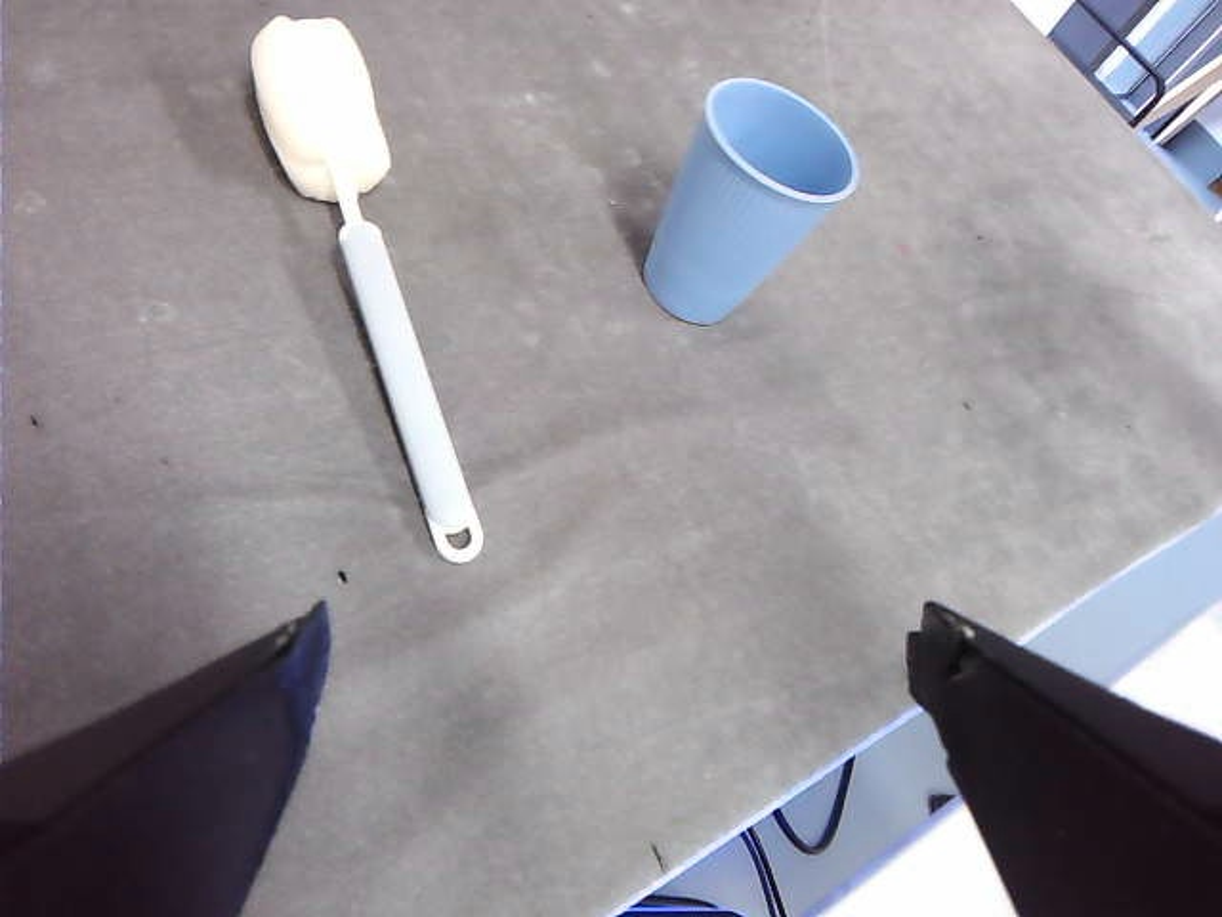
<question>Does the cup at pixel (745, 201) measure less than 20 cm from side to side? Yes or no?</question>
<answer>Yes.</answer>
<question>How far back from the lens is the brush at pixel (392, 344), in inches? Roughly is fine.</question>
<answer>Approximately 15 in.</answer>
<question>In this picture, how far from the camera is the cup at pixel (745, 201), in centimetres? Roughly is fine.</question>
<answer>Approximately 40 cm.</answer>
